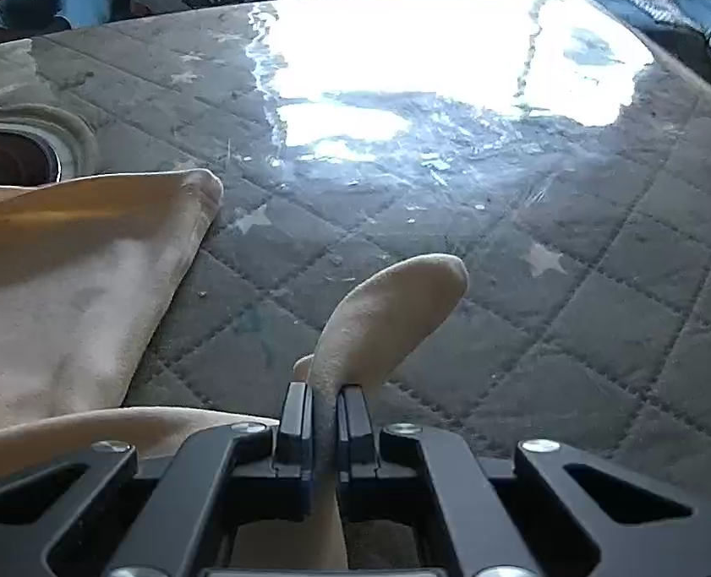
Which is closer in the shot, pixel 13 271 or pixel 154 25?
pixel 13 271

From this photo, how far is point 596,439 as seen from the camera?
0.688 feet

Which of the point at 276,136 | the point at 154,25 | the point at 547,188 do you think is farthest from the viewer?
the point at 154,25

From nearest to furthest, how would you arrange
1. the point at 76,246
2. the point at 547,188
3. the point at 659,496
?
the point at 659,496 < the point at 76,246 < the point at 547,188

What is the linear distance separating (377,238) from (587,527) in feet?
0.794

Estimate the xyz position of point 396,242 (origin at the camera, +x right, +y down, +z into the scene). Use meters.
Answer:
(0.019, -0.021, 0.296)

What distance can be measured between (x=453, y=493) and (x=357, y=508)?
0.085 feet

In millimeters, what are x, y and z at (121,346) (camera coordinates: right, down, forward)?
(-94, 24, 241)

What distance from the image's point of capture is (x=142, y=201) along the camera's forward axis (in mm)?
305

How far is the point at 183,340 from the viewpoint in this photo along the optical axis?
0.833 feet

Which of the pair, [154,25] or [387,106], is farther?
[154,25]

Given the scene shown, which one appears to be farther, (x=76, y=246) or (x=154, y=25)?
(x=154, y=25)

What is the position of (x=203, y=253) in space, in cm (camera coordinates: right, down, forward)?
(-7.3, -1.7, 29.7)

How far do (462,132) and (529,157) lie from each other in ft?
0.154

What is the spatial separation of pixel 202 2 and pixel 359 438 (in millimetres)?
1716

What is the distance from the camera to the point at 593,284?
0.885ft

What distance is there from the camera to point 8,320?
258 mm

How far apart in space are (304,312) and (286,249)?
0.045 metres

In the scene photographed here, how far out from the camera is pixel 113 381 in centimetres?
22.7

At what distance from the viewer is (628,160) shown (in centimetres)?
34.6

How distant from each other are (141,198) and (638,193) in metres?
0.267

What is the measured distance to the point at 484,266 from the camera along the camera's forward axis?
0.922ft

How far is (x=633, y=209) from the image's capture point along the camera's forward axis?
31.0 centimetres
